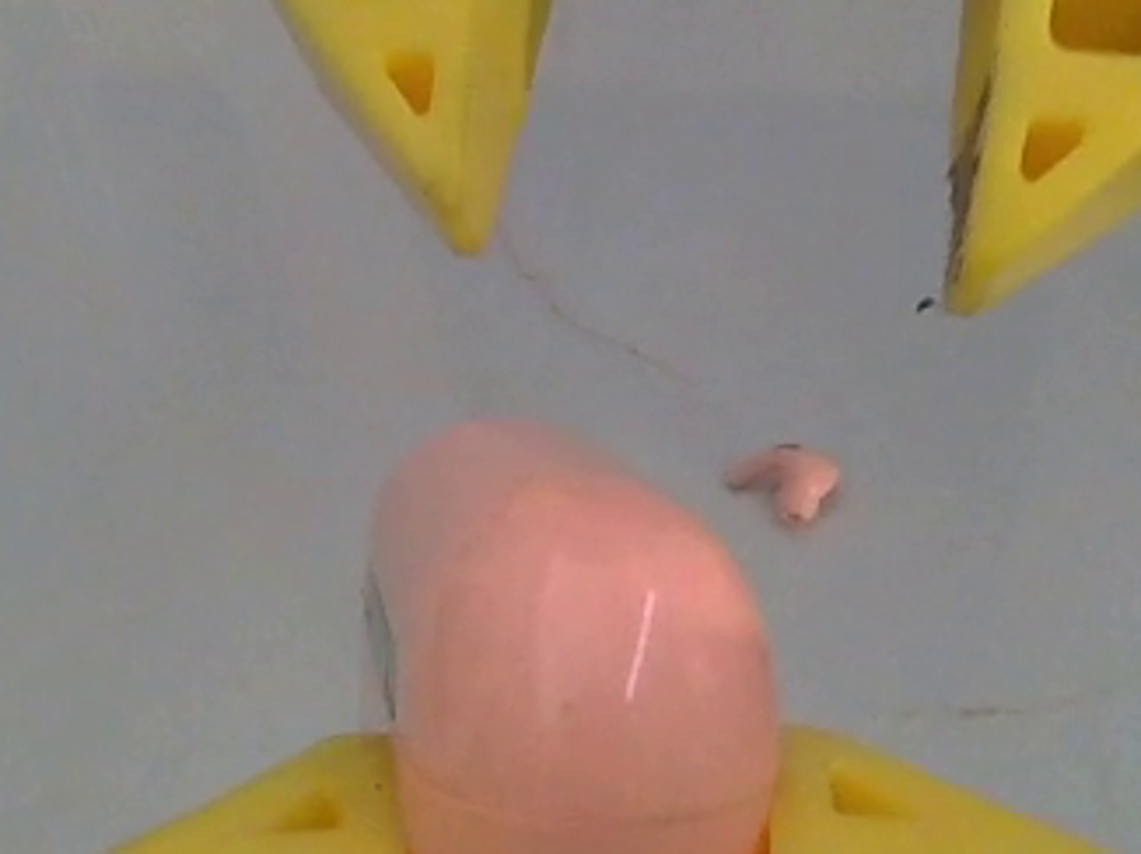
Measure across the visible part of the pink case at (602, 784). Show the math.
True size ≈ 2.0 cm
Edge pixels: (404, 803), (773, 769)
Size in the image = √((773 - 404)² + (803 - 769)²) = 371 px
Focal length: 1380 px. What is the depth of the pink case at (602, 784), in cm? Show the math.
Distance = focal length × true size / size in the image = 1380 × 2.0 / 371 = 7.4 cm
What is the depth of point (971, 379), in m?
0.434
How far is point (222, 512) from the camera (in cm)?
42.6
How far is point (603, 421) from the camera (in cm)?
43.9
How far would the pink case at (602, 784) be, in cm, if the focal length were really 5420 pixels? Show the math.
Distance = focal length × true size / size in the image = 5420 × 2.0 / 371 = 29.2 cm
